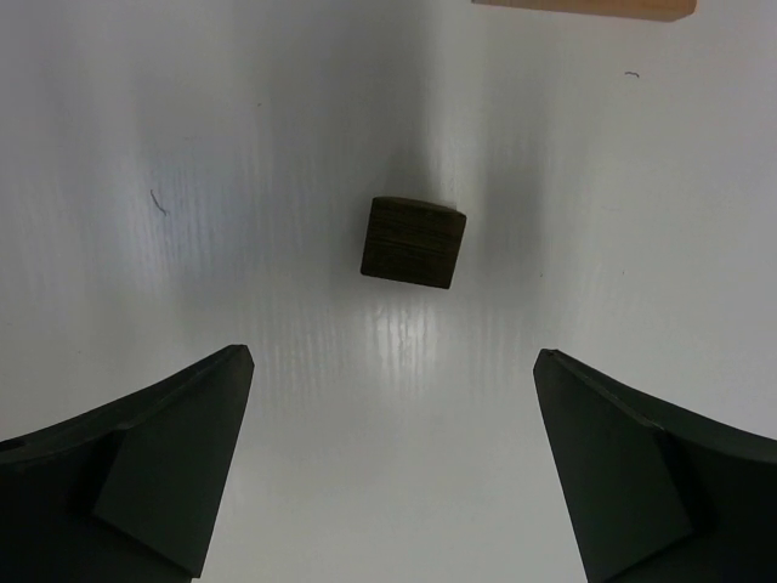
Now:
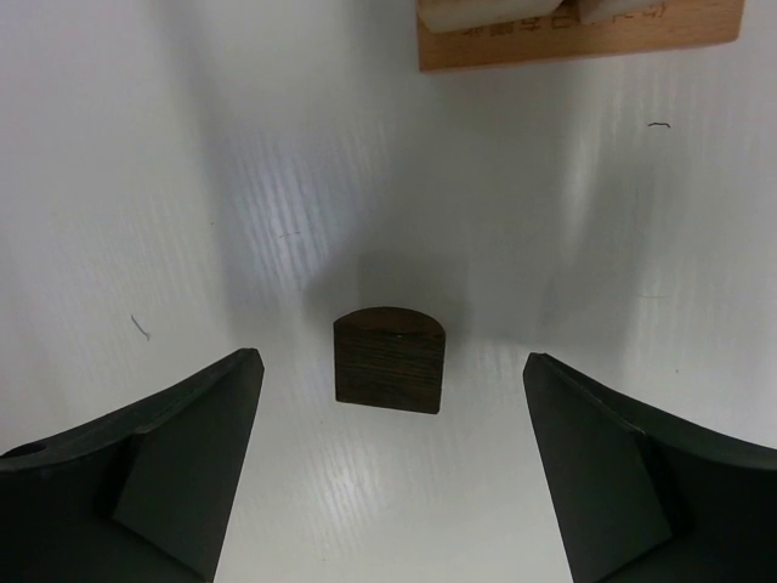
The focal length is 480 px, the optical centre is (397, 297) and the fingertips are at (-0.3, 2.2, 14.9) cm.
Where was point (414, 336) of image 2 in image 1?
[440, 215]
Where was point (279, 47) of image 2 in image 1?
out of view
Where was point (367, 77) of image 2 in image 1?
out of view
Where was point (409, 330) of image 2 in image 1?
[437, 210]
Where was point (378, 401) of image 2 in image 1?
[398, 274]
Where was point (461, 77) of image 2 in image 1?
[501, 12]
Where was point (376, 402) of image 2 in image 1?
[396, 276]
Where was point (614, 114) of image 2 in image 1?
[600, 61]
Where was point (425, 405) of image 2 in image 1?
[440, 278]
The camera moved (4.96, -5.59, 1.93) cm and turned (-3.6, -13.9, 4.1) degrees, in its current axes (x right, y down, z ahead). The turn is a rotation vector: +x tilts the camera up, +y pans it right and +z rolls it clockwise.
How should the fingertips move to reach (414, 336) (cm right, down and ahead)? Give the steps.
Same point in image 1: (440, 215)
Lens distortion: small
Corrected for the turn = (440, 215) rotated by (3.6, 13.9, -4.1) degrees = (556, 171)
Parallax in y = 171 − 336 = -165 px
Pixels from centre = 171 − 297 = -126 px
Depth = (focal length × move down − pixels from centre × move ahead) ÷ parallax = (480 × (-5.59) − (-126) × 1.93) ÷ (-165) = (-2683.2 − (-243.18)) ÷ (-165) = -2440.02 ÷ (-165) = 14.8 cm
Right of the camera = (x − centre x) × depth ÷ focal length = (414 − 397) × 14.8 ÷ 480 = 0.5 cm
Down from the camera = (y − centre y) × depth ÷ focal length = (336 − 297) × 14.8 ÷ 480 = 1.2 cm
Offset = (right, down, depth) − fingertips = (0.5, 1.2, 14.8) − (-0.3, 2.2, 14.9) = (0.8, -1.0, -0.1) cm
Is that point where the fingertips would close? maybe
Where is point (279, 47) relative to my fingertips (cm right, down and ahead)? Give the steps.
Same point in image 1: out of view, so can't triangulate
Estimated depth ≈ 13.7 cm
Right of the camera = (x − centre x) × depth ÷ focal length = (279 − 397) × 13.7 ÷ 480 = -3.4 cm
Down from the camera = (y − centre y) × depth ÷ focal length = (47 − 297) × 13.7 ÷ 480 = -7.1 cm
Offset = (right, down, depth) − fingertips = (-3.4, -7.1, 13.7) − (-0.3, 2.2, 14.9) = (-3.1, -9.3, -1.2) cm
Is that point where the fingertips would close? no
